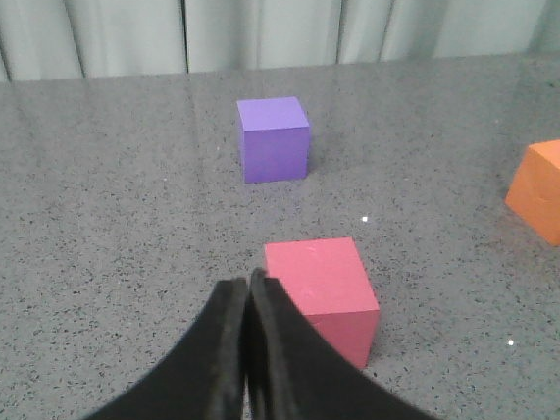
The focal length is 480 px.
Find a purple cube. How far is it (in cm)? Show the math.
Location: (273, 125)
Endpoints: (271, 98), (278, 180)
Apparent size = sqrt((278 - 271)**2 + (180 - 98)**2) = 82 px
True size ~ 8.1 cm
Depth = focal length * true size / apparent size = 480 * 8.1 / 82 = 47.4 cm
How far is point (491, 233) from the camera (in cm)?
40.7
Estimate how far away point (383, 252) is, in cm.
39.3
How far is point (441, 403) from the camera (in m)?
0.294
